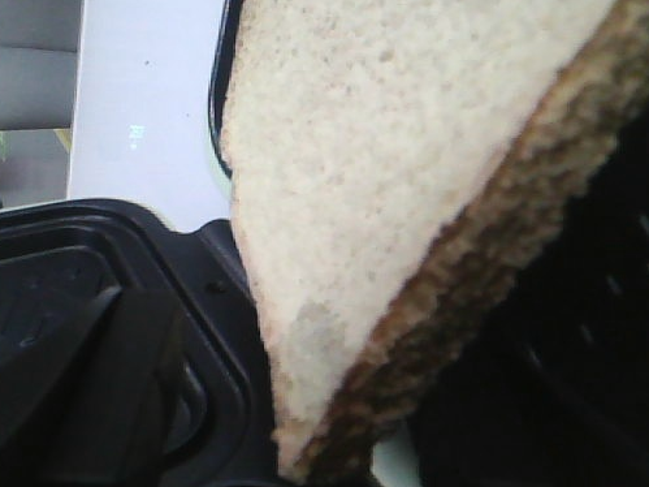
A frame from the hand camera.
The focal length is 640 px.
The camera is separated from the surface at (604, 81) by 84mm.
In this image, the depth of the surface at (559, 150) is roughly 88mm.
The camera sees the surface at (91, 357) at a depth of 95mm.
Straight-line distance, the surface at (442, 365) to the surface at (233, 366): 71mm.
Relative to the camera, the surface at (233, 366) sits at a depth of 161mm.
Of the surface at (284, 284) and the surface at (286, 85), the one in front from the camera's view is the surface at (284, 284).
